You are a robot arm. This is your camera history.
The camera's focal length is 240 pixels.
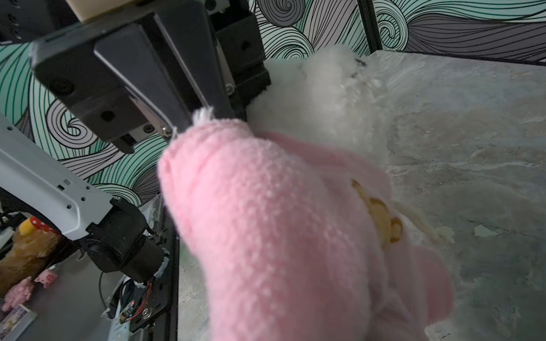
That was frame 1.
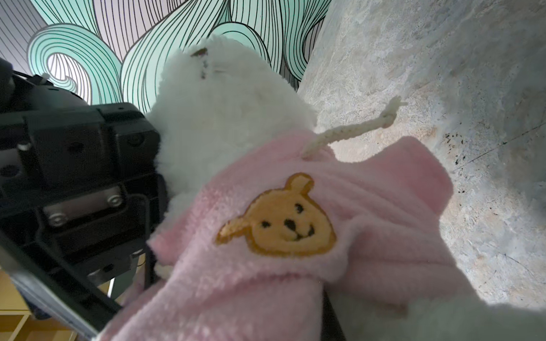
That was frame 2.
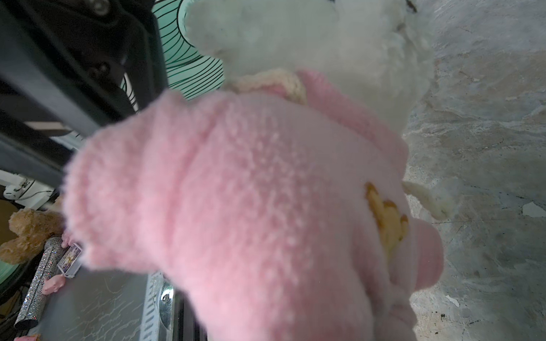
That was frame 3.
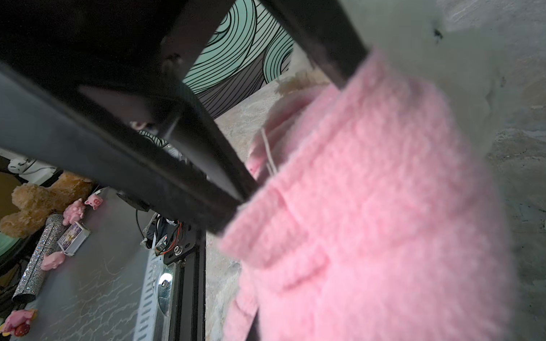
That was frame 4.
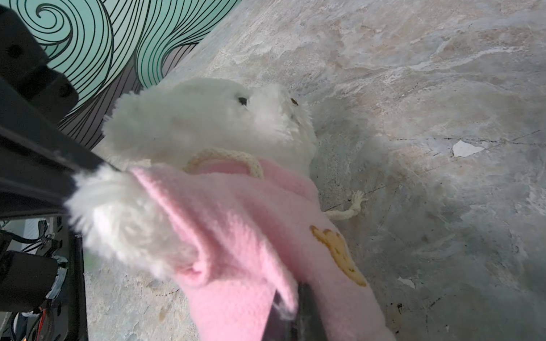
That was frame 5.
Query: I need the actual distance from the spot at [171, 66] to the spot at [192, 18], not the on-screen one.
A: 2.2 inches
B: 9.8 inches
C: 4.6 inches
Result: C: 4.6 inches
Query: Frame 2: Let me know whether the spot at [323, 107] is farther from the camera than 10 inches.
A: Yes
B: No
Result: A: Yes
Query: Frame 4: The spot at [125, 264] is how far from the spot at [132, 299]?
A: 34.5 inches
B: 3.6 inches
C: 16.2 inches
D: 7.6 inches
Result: B: 3.6 inches
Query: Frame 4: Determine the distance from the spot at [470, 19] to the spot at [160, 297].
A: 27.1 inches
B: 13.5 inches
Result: A: 27.1 inches
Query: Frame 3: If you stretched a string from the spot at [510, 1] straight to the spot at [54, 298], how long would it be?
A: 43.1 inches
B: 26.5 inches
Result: A: 43.1 inches
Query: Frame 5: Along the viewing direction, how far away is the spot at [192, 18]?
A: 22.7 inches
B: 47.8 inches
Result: A: 22.7 inches
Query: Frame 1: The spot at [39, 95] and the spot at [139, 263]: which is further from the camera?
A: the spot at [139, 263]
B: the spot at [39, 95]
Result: B: the spot at [39, 95]
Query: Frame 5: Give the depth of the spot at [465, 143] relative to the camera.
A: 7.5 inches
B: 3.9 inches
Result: A: 7.5 inches
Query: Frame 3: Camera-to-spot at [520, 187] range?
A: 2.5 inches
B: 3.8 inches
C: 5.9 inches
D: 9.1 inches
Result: D: 9.1 inches
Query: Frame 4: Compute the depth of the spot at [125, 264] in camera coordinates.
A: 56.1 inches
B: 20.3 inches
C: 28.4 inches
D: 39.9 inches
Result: B: 20.3 inches
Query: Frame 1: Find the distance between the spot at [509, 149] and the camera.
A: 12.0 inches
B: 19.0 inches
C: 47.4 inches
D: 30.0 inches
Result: A: 12.0 inches
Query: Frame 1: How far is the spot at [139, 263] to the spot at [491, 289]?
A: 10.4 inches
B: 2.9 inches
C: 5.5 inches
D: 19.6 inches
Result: D: 19.6 inches
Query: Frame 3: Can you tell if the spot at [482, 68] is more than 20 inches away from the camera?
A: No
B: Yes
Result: A: No
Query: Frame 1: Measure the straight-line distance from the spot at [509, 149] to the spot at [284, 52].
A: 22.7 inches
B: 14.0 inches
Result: A: 22.7 inches
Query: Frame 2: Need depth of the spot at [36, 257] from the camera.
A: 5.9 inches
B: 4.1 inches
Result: B: 4.1 inches
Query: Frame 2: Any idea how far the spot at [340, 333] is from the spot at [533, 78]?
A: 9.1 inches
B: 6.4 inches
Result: A: 9.1 inches
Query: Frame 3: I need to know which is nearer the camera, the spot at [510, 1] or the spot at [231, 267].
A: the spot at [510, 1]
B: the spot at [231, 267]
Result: B: the spot at [231, 267]
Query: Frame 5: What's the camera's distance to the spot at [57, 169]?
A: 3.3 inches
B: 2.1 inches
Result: A: 3.3 inches
